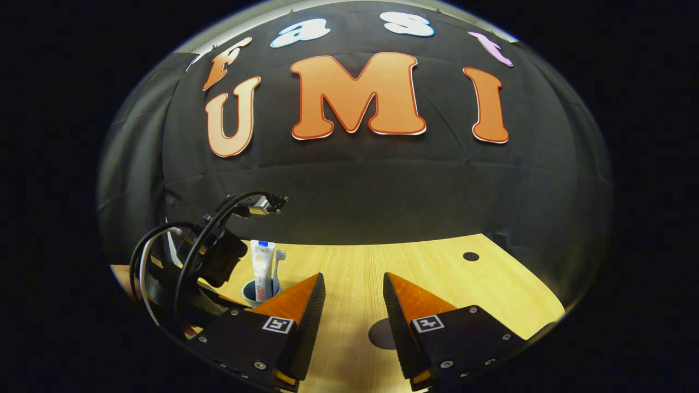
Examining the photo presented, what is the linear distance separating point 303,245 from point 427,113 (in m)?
0.574

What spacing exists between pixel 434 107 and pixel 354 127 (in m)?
0.225

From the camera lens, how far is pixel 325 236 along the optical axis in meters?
0.543

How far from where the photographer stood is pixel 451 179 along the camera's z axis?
42.6 centimetres

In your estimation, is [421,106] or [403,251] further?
[403,251]

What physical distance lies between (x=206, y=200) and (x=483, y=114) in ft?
3.311

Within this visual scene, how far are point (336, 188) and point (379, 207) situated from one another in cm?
13.5

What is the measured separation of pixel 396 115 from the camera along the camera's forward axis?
377 mm

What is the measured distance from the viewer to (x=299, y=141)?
43.4 cm

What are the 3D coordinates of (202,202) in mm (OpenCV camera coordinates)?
(-596, 0, 510)

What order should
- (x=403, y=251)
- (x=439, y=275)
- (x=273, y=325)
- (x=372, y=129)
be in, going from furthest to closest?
(x=403, y=251), (x=372, y=129), (x=439, y=275), (x=273, y=325)

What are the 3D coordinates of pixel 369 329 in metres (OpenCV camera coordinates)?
(0.030, 0.239, 0.214)

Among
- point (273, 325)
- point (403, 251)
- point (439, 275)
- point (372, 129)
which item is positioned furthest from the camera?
point (403, 251)

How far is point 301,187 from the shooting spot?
488 mm

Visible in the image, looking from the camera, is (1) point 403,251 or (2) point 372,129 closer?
(2) point 372,129

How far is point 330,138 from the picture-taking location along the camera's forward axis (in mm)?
423

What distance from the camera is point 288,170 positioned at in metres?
0.472

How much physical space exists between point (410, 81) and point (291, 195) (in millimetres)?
501

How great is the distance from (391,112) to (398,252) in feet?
1.402

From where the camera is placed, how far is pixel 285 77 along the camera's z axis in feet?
1.155

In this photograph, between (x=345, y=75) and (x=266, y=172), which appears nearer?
(x=345, y=75)

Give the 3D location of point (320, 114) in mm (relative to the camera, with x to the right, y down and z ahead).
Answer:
(-81, -258, 397)

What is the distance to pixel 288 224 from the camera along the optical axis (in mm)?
543
